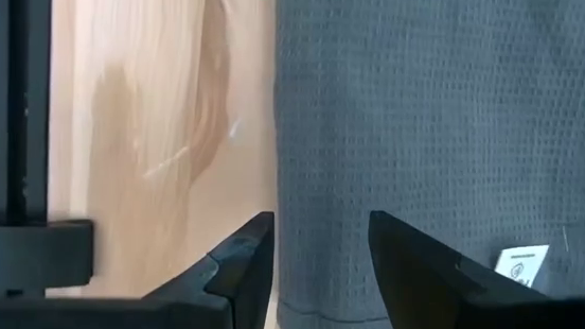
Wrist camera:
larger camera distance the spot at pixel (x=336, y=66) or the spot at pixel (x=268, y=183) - the spot at pixel (x=268, y=183)
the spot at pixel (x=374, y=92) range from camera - 13.2 centimeters
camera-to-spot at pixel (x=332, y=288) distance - 13.5 centimeters
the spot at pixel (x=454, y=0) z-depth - 13.7 centimeters
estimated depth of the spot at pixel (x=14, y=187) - 13.3 centimeters
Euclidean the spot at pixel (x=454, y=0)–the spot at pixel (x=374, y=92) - 5.1 centimeters
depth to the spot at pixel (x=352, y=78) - 12.9 centimeters
